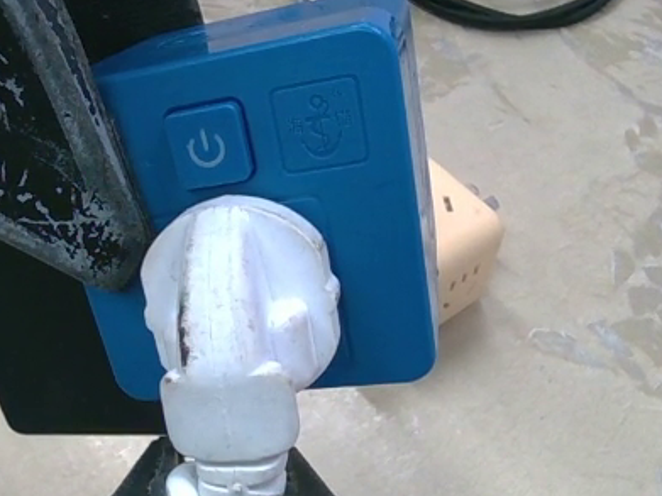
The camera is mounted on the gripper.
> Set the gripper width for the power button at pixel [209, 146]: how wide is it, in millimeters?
12 millimeters
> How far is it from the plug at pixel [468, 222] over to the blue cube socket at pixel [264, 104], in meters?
0.200 meters
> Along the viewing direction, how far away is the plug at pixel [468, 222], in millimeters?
287 millimeters
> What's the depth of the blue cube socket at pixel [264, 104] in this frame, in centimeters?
10.7 centimeters
